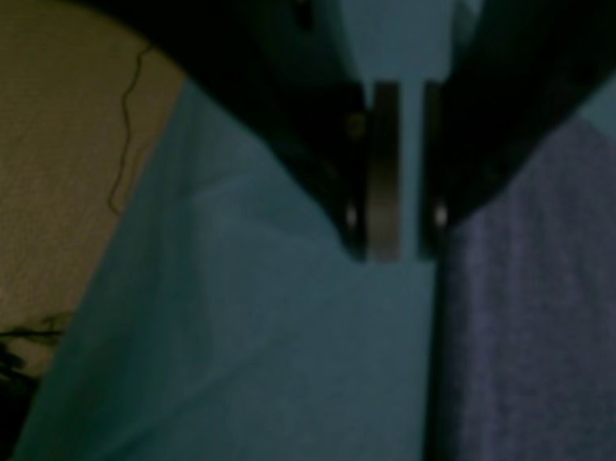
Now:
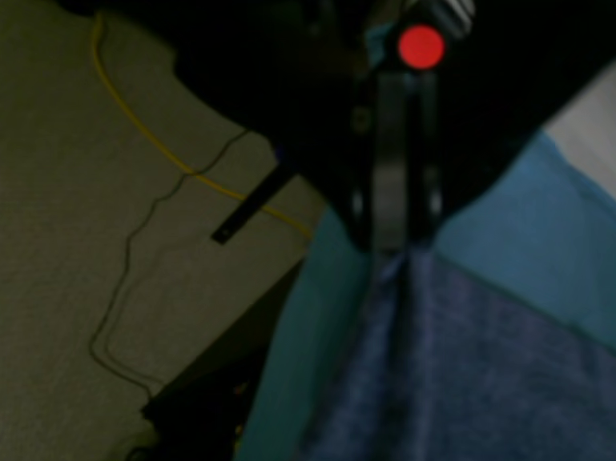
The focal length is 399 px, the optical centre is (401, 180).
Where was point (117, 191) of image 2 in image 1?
[105, 54]
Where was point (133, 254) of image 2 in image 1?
[136, 118]
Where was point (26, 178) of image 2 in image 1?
[11, 41]
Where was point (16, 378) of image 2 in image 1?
[44, 231]
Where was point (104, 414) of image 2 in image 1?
hidden
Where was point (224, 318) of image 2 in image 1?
hidden
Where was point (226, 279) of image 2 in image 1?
hidden
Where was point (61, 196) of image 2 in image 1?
[50, 59]
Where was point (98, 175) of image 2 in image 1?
[82, 37]
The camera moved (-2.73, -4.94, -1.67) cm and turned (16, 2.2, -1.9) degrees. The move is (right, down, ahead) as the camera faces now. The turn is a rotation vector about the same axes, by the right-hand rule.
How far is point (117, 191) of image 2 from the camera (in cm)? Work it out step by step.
Same point in image 1: (105, 54)
Lens distortion: too large to triangulate
Depth: about 86.3 cm
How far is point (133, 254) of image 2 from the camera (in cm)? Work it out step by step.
Same point in image 1: (136, 118)
Lens distortion: too large to triangulate
Depth: about 82.9 cm
